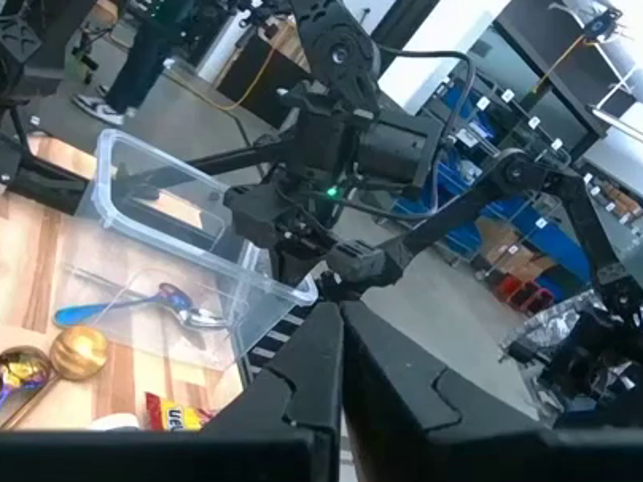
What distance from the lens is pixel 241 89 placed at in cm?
485.6

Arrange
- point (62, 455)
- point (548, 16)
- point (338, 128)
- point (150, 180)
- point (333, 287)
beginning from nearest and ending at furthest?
1. point (62, 455)
2. point (338, 128)
3. point (150, 180)
4. point (333, 287)
5. point (548, 16)

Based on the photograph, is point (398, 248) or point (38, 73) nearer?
point (38, 73)

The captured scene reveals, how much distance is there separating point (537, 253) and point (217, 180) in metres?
4.962

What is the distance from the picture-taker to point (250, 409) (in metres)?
0.062

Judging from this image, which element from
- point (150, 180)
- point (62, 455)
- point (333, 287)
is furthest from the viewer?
point (333, 287)

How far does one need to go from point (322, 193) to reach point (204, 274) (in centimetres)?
15.2

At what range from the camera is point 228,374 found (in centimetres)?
61.2

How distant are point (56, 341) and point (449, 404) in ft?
1.554

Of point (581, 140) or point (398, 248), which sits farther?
point (581, 140)

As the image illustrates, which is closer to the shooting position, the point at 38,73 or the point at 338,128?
the point at 338,128

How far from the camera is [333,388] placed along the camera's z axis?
6.9cm

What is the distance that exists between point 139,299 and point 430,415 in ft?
1.656

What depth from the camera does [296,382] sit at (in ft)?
0.228

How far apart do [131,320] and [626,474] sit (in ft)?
1.777

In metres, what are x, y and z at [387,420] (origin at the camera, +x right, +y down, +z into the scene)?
(0.009, 0.025, 0.071)

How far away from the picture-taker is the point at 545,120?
4.989 metres

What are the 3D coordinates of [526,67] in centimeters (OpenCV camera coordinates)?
(188.1, -160.1, 481.4)

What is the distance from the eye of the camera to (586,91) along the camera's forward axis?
4906mm

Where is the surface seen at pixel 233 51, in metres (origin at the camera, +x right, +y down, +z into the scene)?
(-0.811, -1.730, 4.660)

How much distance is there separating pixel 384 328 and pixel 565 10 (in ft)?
17.903

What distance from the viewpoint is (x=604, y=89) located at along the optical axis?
490.4cm

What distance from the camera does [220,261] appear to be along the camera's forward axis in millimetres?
524
